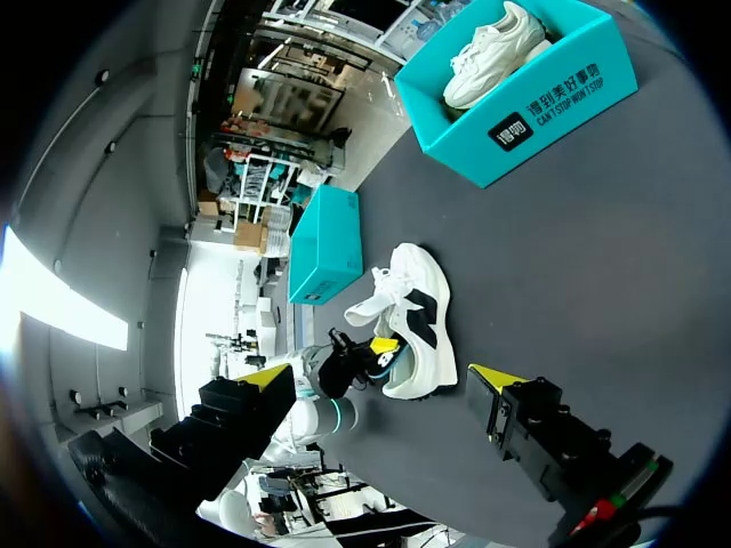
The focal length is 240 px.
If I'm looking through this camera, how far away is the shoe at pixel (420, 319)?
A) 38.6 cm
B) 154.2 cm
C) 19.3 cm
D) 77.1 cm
A
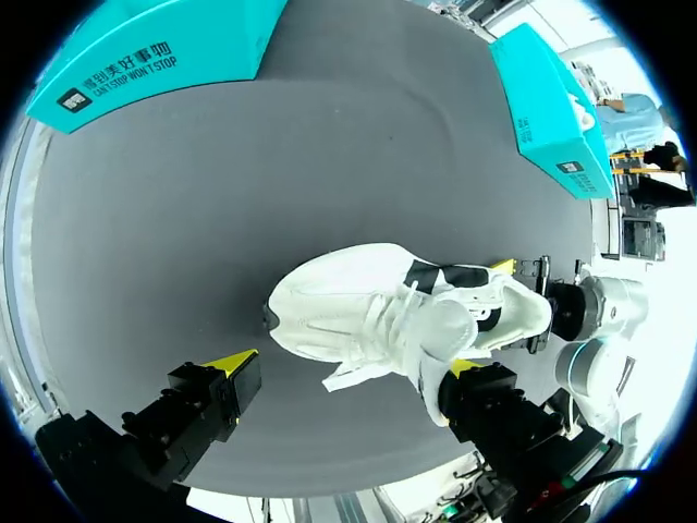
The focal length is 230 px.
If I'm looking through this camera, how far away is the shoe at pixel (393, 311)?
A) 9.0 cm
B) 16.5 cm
B
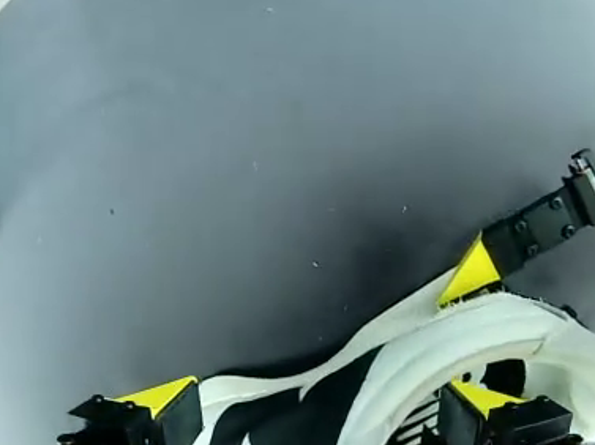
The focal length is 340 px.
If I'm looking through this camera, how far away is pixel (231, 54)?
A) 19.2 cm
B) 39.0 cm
A
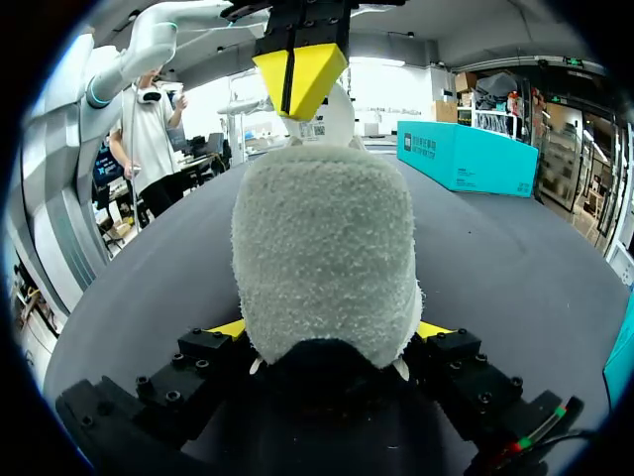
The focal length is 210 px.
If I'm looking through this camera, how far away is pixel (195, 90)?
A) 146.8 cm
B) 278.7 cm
B
